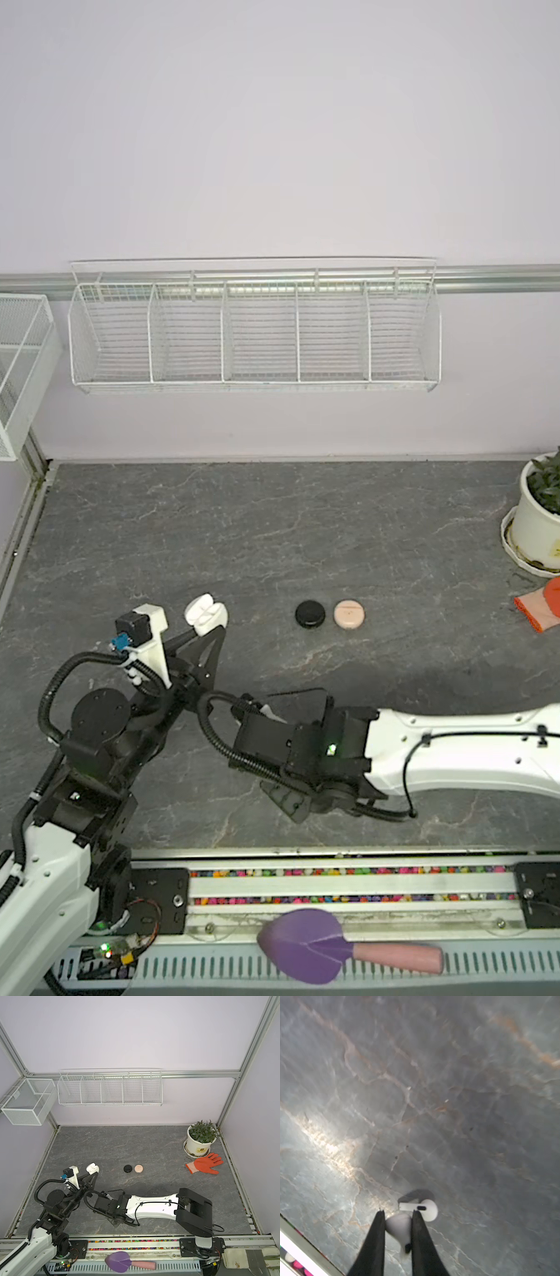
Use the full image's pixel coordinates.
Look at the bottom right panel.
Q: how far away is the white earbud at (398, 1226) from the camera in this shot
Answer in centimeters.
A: Its depth is about 9.1 cm.
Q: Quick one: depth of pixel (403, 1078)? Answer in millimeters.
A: It's roughly 129 mm from the lens.
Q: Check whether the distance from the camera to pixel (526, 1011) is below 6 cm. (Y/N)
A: N
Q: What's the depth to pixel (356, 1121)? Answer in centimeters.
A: Pixel (356, 1121) sits about 12.4 cm away.
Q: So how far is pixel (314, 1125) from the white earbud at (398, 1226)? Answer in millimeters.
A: Roughly 96 mm in a straight line.
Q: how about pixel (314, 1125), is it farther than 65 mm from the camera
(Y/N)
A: Y
